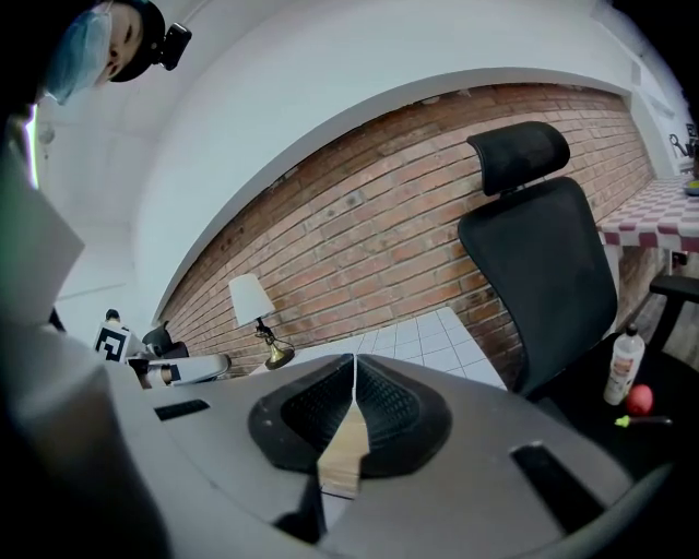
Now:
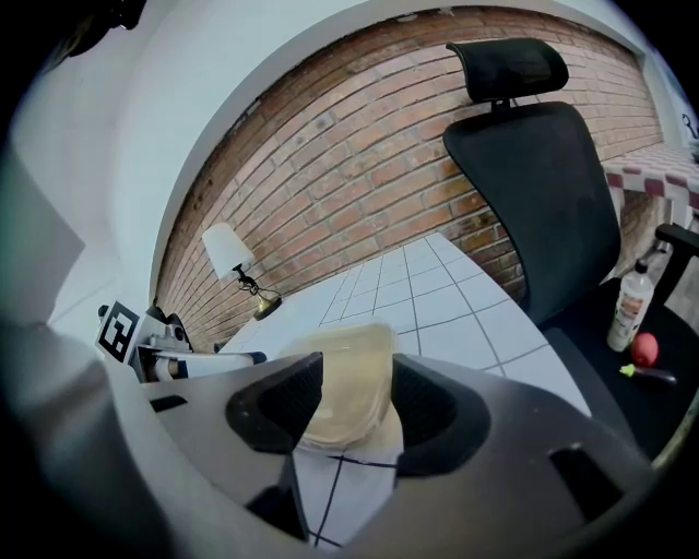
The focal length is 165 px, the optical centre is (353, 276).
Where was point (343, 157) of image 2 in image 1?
[368, 234]
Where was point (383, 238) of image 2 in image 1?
[398, 308]
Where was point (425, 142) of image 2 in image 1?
[440, 226]
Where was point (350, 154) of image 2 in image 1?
[374, 232]
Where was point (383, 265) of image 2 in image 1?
[398, 337]
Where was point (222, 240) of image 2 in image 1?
[247, 290]
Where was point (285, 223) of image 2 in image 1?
[309, 283]
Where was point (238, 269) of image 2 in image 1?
[259, 319]
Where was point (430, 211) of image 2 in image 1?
[442, 286]
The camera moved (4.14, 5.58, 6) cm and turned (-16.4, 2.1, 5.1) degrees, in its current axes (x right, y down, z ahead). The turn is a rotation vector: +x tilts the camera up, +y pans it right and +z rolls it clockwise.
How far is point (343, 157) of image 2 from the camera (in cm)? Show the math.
Match in image 1: (368, 234)
Lens distortion: too large to triangulate
Depth ≈ 42.8 cm
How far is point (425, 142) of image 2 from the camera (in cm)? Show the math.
Match in image 1: (440, 226)
Lens distortion: too large to triangulate
Depth ≈ 36.2 cm
